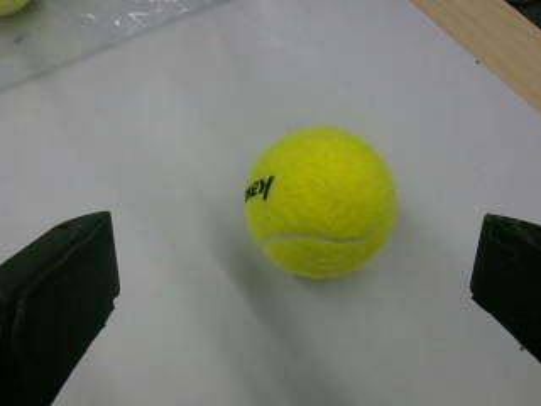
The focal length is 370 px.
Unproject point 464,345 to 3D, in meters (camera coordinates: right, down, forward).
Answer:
(0.091, 0.067, 0.174)

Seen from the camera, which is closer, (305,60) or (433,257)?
(433,257)

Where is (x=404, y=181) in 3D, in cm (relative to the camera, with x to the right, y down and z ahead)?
(7.5, -1.2, 20.7)

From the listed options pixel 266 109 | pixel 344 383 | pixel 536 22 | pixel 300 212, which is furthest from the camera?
pixel 536 22

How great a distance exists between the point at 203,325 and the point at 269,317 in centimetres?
3.1

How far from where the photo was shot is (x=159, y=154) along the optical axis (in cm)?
20.3

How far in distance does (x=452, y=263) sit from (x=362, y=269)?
47 millimetres

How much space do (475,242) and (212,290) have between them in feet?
0.457

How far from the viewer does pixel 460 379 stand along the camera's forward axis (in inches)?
6.63

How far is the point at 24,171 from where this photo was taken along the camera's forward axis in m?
0.194

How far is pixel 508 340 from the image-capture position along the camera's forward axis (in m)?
0.176

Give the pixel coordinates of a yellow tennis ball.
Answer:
(320, 203)

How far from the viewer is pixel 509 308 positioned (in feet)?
0.263

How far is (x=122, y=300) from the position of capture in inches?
6.75

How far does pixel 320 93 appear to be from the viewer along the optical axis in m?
0.227

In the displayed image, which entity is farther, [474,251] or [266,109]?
[266,109]

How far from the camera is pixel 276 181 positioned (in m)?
0.136

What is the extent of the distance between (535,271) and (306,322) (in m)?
0.114
